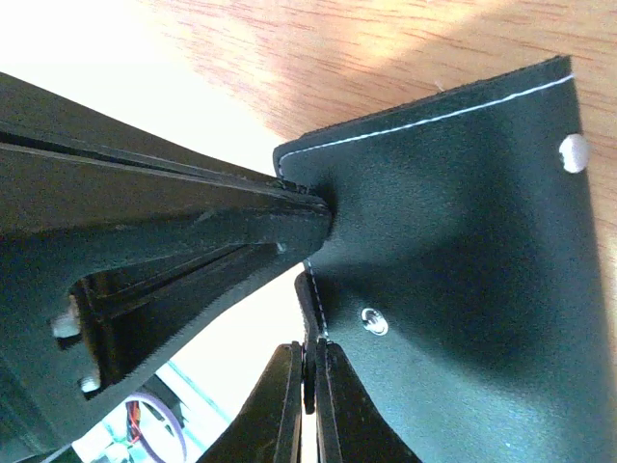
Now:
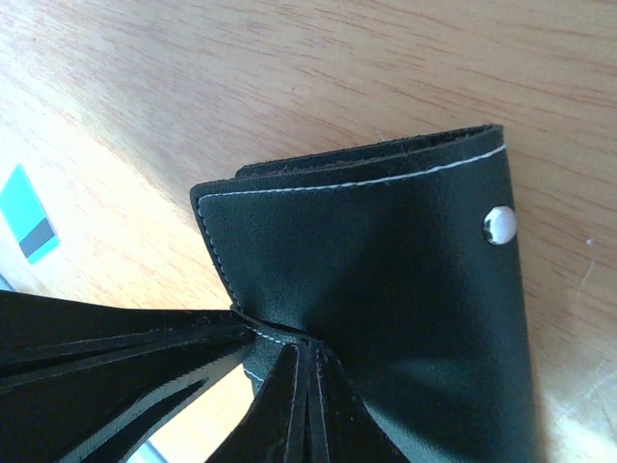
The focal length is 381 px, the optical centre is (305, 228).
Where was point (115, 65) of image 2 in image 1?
[195, 46]
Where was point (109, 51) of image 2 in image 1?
[189, 33]
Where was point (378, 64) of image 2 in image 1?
[503, 19]
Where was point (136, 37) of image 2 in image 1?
[219, 15]
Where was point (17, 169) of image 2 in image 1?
hidden
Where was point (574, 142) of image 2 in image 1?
out of view
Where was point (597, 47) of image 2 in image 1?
out of view
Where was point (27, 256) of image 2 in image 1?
hidden
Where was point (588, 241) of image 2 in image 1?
out of view
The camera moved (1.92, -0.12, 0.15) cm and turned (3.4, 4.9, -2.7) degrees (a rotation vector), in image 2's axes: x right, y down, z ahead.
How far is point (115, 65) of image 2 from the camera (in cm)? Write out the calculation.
Match in image 1: (195, 46)
Lens distortion: small
Corrected for the turn = (195, 46) rotated by (-3.4, -4.9, 2.7) degrees = (171, 63)
Disparity in x = 171 - 115 = 56 px
Pixels from centre = 171 - 305 = -134 px
Depth = (focal length × move right - pixels from centre × move ahead) / disparity = (381 × 1.92 - (-134) × 0.15) / 56 = (731.52 - (-20.1)) / 56 = 751.62 / 56 = 13.4 cm
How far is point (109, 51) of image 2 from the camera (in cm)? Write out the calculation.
Match in image 1: (189, 33)
Lens distortion: small
Corrected for the turn = (189, 33) rotated by (-3.4, -4.9, 2.7) degrees = (165, 50)
Disparity in x = 165 - 109 = 56 px
Pixels from centre = 165 - 305 = -140 px
Depth = (focal length × move right - pixels from centre × move ahead) / disparity = (381 × 1.92 - (-140) × 0.15) / 56 = (731.52 - (-21)) / 56 = 752.52 / 56 = 13.4 cm
